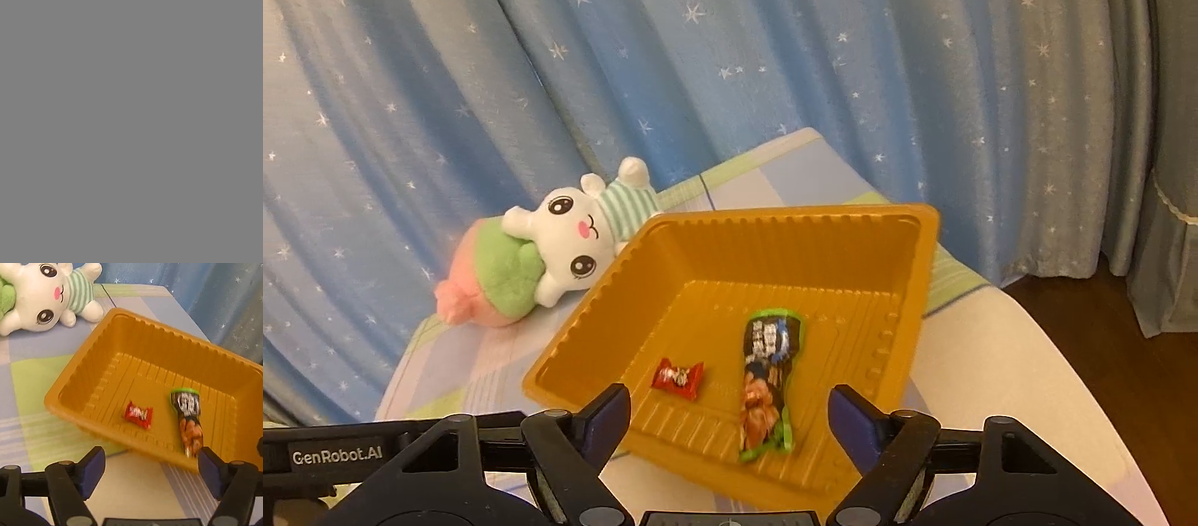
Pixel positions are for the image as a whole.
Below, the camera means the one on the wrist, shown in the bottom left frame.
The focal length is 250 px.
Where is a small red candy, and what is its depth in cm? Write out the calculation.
Location: (138, 414)
Edges: (124, 411), (151, 419)
Apparent size = sqrt((151 - 124)^2 + (419 - 411)^2) = 28 px
Real size ≈ 3.7 cm
Distance = focal length * real size / apparent size = 250 * 3.7 / 28 = 33.0 cm
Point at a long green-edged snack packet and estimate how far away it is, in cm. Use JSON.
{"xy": [188, 419], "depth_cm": 32.4}
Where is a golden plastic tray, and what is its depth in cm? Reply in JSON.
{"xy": [125, 336], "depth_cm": 38.6}
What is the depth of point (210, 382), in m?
0.40
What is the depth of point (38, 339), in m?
0.38
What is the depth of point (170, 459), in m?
0.23
